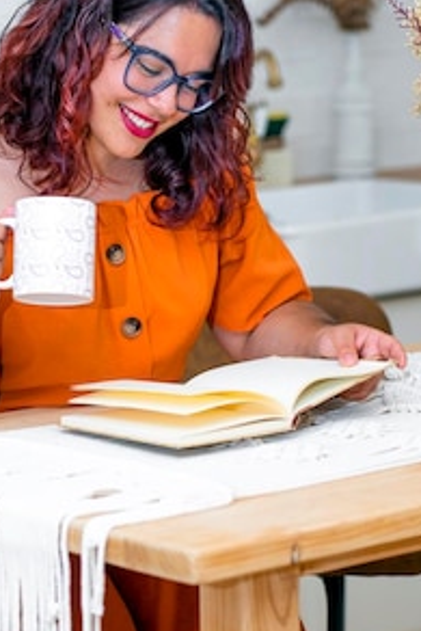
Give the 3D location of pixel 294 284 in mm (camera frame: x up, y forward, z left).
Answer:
(42, 2935, -113)

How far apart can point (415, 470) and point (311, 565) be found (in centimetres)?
25

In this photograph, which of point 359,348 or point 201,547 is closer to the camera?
point 201,547

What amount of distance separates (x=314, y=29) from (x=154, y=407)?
8.52 ft

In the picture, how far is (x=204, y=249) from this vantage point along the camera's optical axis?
2797 mm

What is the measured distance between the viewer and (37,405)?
2676 mm

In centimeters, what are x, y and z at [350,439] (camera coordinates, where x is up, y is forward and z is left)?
(-13, 228, -15)

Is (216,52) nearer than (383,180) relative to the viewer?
Yes

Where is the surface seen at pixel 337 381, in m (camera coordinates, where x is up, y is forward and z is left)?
(-0.07, 2.34, -0.14)

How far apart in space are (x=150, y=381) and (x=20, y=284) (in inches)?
15.1

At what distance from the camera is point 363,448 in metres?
2.23

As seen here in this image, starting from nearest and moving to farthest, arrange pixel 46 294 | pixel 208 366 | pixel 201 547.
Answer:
1. pixel 201 547
2. pixel 46 294
3. pixel 208 366

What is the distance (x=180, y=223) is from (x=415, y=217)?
144cm

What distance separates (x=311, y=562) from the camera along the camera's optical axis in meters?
1.95

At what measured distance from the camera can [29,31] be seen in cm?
268

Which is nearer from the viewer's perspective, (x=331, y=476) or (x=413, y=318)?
(x=331, y=476)

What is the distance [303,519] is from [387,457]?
0.87 feet

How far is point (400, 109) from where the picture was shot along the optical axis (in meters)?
4.90

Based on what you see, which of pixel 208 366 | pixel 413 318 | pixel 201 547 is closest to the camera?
pixel 201 547

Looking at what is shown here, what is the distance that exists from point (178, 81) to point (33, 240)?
382 mm

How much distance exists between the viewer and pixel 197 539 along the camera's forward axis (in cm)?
188

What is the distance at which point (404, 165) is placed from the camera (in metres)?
4.93

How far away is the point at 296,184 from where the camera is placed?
4.67 m
